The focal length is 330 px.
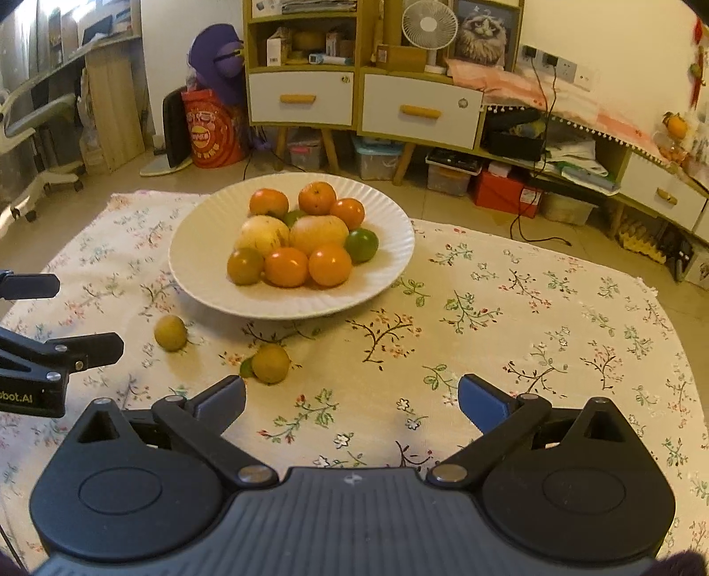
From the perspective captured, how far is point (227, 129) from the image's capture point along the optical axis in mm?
1122

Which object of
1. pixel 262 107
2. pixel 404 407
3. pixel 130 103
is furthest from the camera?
pixel 130 103

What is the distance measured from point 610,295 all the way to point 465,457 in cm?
35.8

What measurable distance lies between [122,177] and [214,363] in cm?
157.1

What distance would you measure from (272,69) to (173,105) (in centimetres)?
46.7

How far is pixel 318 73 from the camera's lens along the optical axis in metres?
0.846

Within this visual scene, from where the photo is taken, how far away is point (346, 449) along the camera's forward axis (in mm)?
181

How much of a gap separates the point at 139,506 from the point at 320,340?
0.198m

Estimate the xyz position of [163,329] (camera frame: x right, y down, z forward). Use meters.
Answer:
(-0.142, 0.021, 0.220)

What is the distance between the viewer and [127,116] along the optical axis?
125.7cm

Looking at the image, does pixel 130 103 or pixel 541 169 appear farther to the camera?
pixel 130 103

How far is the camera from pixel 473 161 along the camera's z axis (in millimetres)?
976

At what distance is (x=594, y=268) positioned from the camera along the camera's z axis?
32.3 cm

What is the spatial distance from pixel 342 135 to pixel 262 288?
1.015 metres

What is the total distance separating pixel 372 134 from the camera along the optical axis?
0.967 meters

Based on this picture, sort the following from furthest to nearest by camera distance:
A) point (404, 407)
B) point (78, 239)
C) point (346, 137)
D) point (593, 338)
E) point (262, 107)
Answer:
point (346, 137)
point (262, 107)
point (78, 239)
point (593, 338)
point (404, 407)

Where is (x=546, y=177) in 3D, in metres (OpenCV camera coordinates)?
(0.639, -0.408, 0.891)

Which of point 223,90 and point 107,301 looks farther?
point 223,90

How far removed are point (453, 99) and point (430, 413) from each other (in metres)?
0.950

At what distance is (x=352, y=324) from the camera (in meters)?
0.246

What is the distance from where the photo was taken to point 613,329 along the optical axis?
253 mm

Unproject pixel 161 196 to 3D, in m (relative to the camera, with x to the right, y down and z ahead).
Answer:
(-0.267, -0.147, 0.394)

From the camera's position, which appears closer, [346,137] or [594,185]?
[594,185]
